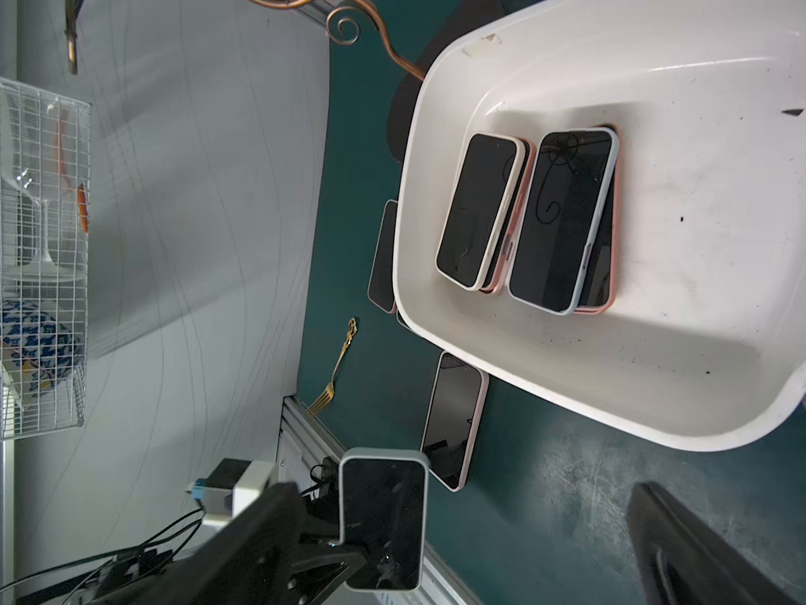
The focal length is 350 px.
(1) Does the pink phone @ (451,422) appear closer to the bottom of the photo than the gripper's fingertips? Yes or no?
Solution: No
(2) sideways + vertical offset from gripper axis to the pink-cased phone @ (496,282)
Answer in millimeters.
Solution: Right by 42 millimeters and down by 59 millimeters
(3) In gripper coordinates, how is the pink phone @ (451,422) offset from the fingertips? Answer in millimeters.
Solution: Left by 6 millimeters, down by 226 millimeters and forward by 268 millimeters
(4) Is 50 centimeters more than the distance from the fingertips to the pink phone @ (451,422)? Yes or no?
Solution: Yes
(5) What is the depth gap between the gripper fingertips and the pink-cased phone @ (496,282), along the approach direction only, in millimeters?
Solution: 286 millimeters
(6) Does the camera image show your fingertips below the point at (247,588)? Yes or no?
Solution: No
